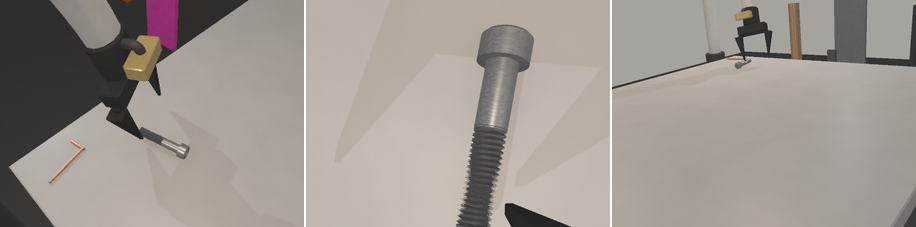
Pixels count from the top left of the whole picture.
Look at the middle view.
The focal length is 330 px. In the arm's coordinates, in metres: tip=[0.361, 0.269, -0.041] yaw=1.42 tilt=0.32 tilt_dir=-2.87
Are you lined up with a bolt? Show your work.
Bolt: pixel (492, 118)
Where the gripper would land: (406, 207)
Offset right in the picture ≈ 0.042 m
Offset up in the picture ≈ 0.040 m
Picture right, in the arm's axes = (cos(yaw), sin(yaw)) = (cos(1.42), sin(1.42)) = (0.150, 0.989)
Picture up, in the arm's axes = (-sin(yaw), cos(yaw)) = (-0.989, 0.150)
Move = offset right × picture right + offset up × picture up = 0.042 × (0.150, 0.989) + 0.040 × (-0.989, 0.150) = (-0.033, 0.048) m
Target = tip + move = (0.361, 0.269) + (-0.033, 0.048) = (0.328, 0.317) m
Distance to move = √((-0.033)² + 0.048²) = 0.058 m
Lined up (within 0.02 m)? 0.058 ≥ 0.02, so no
